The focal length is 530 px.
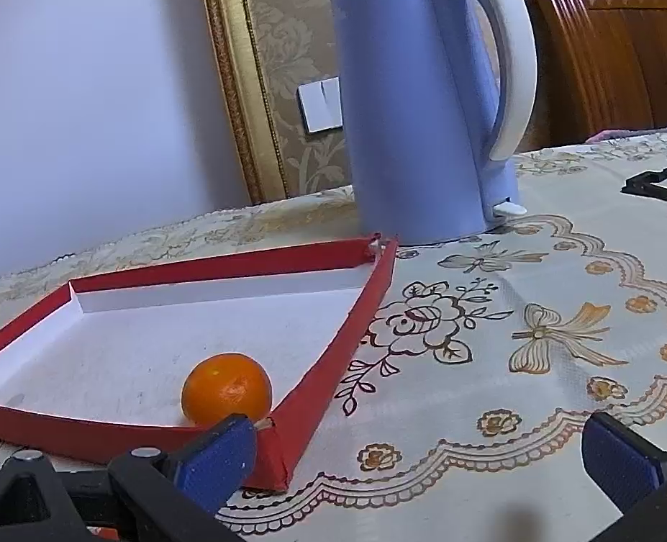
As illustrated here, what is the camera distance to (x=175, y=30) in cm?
93.1

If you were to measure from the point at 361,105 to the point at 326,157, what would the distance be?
544mm

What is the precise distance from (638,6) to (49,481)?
4.211ft

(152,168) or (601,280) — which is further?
(152,168)

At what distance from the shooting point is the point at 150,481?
8.2 centimetres

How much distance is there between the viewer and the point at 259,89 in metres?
0.895

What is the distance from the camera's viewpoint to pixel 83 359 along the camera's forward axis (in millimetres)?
377

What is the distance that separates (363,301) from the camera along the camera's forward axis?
279mm

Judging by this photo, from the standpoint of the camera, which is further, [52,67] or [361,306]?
[52,67]

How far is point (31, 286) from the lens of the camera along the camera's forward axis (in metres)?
0.635

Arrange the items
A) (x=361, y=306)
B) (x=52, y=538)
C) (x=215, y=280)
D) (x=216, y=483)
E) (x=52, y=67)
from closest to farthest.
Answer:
1. (x=52, y=538)
2. (x=216, y=483)
3. (x=361, y=306)
4. (x=215, y=280)
5. (x=52, y=67)

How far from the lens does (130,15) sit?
90.6cm

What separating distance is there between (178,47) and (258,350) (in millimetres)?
820

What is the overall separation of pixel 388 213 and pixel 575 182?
213 mm

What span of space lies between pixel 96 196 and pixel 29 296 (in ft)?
1.464

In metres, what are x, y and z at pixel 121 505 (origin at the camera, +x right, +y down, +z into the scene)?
(-0.039, 0.041, 0.085)

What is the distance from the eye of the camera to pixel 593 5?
93.0cm

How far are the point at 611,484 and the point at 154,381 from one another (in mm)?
279

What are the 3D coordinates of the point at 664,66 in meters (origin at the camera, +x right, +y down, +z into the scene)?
(0.717, -0.470, 0.973)

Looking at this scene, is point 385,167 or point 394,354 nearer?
point 394,354

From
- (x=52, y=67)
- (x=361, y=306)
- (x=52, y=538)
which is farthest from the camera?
(x=52, y=67)

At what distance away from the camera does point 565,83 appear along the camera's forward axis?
96.0 centimetres

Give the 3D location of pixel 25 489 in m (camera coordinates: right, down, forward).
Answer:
(-0.057, 0.038, 0.080)
